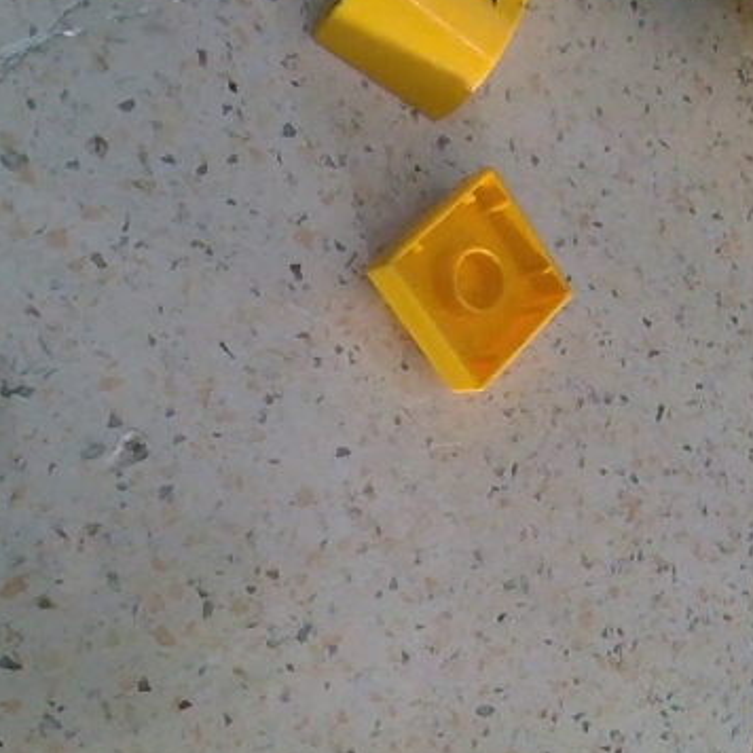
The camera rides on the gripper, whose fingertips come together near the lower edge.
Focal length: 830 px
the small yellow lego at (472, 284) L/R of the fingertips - right
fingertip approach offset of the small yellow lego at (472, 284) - 3.4 in
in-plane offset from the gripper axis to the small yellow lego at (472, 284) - right by 0.9 in, up by 1.0 in
